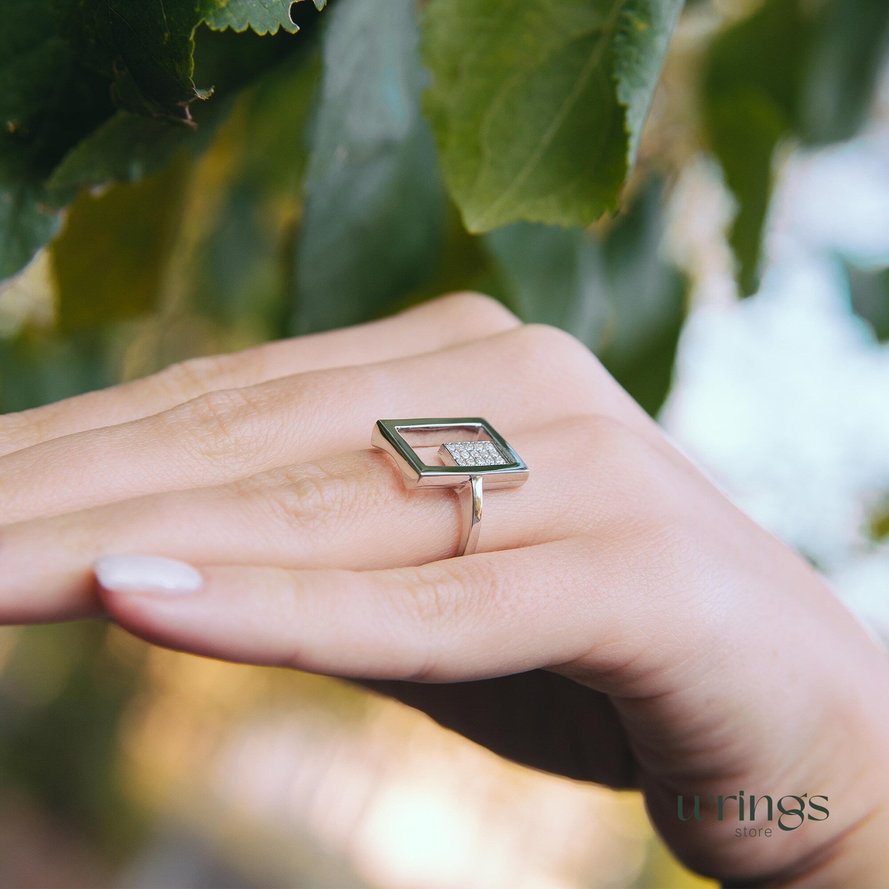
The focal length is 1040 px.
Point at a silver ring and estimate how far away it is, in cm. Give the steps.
Location: (456, 465)
Endpoints: (378, 420), (516, 486)
Span in pixels = sqrt((516 - 378)^2 + (486 - 420)^2) = 153 px
Actual span ≈ 1.7 cm
Distance from the camera = focal length * actual span / span in pixels = 1040 * 1.7 / 153 = 11.6 cm
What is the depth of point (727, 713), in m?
0.124
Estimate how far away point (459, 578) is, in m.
0.108
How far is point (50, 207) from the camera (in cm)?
11.5
